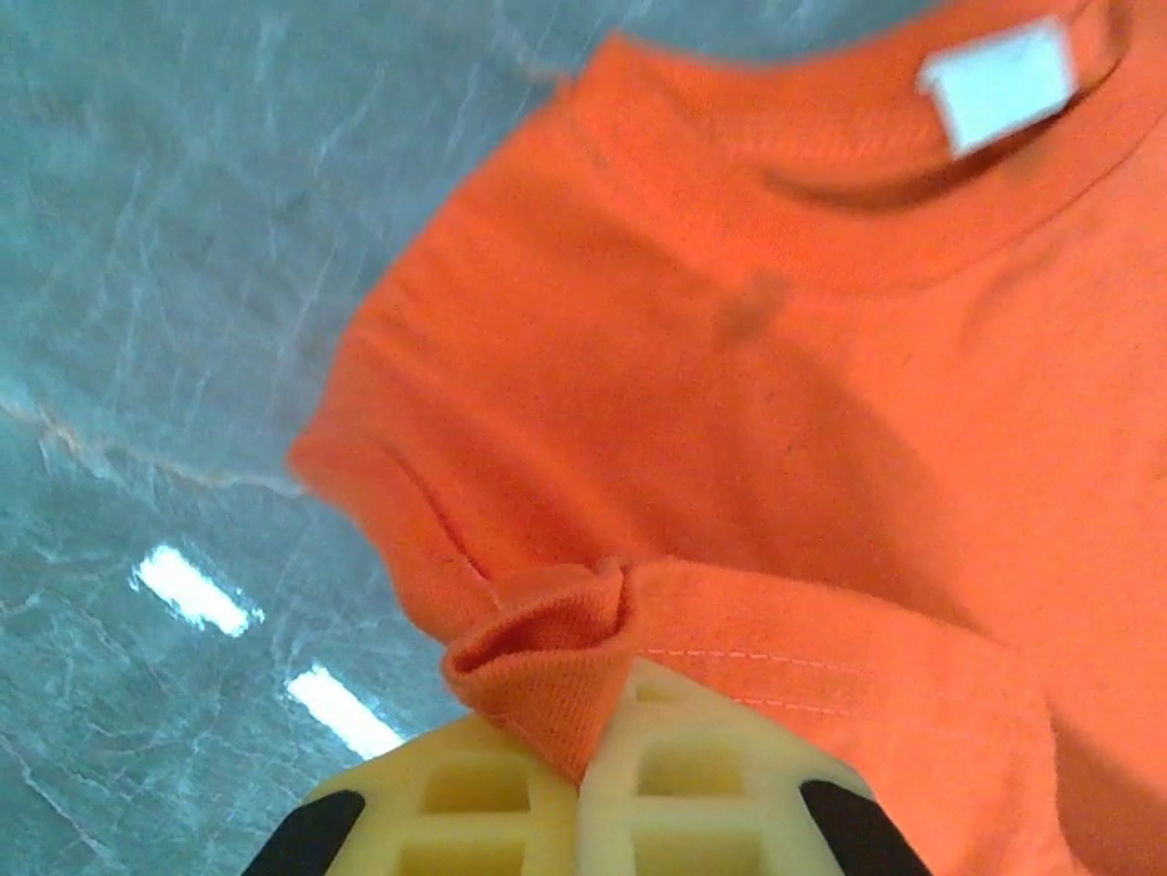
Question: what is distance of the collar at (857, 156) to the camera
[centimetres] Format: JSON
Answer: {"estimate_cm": 17.2}

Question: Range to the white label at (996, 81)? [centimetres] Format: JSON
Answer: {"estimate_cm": 17.2}

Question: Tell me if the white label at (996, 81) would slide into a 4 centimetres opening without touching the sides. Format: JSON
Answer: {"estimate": true}

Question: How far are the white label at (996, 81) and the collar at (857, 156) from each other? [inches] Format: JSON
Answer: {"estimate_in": 1.5}

